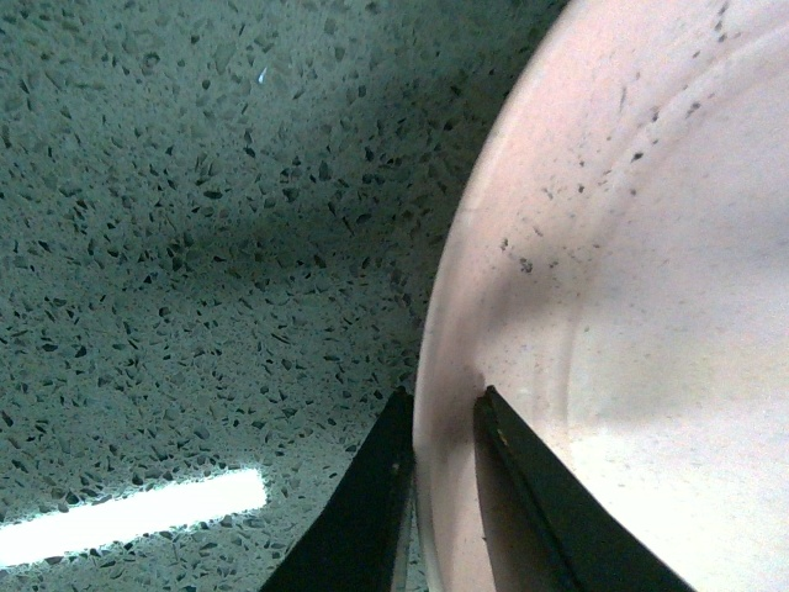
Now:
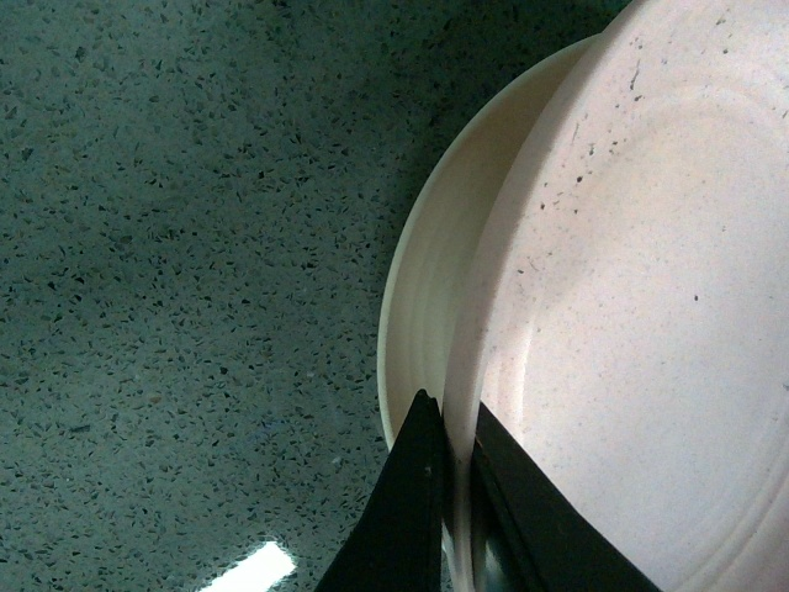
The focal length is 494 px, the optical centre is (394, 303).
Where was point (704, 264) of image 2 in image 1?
out of view
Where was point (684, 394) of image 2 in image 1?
out of view
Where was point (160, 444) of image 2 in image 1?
out of view
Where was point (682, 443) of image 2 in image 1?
out of view
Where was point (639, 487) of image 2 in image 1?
out of view
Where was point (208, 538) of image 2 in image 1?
out of view
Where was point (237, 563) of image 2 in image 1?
out of view
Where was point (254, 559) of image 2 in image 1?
out of view
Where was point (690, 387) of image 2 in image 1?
out of view
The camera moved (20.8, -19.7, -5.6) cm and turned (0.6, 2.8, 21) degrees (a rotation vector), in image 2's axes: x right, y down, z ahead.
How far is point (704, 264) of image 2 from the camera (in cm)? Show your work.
Match in image 1: out of view, so can't triangulate
Depth ≈ 14.2 cm
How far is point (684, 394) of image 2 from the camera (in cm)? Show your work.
Match in image 1: out of view, so can't triangulate
Depth ≈ 14.9 cm
